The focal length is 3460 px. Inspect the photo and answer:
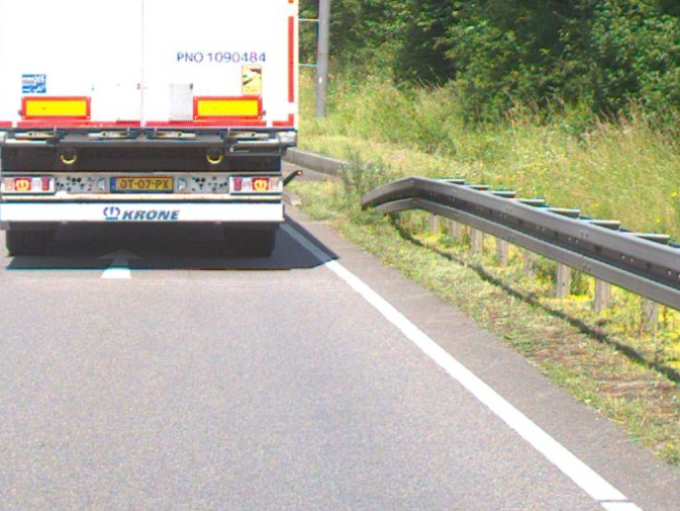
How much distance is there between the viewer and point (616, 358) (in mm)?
19450

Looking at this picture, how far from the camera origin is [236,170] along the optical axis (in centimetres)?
2993

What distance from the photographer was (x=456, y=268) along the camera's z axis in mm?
28237

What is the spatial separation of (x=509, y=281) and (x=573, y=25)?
29.5 metres

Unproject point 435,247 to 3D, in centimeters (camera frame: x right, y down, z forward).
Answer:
(88, -7, 3183)

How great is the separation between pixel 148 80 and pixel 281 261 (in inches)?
105

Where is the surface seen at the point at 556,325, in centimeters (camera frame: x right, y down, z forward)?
(137, 44, 2209)

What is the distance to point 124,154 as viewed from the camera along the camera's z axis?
31.4 meters

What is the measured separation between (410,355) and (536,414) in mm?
3563

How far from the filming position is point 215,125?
27878mm

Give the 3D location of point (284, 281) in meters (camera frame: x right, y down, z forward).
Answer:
(-0.44, 0.21, 27.11)

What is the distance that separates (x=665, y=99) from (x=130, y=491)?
34673 mm

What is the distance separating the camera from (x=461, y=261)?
29452 millimetres

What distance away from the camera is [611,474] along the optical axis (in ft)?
45.5

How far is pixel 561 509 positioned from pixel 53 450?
273cm

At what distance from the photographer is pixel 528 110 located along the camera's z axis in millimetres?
57153

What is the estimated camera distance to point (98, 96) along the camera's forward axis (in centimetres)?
2801
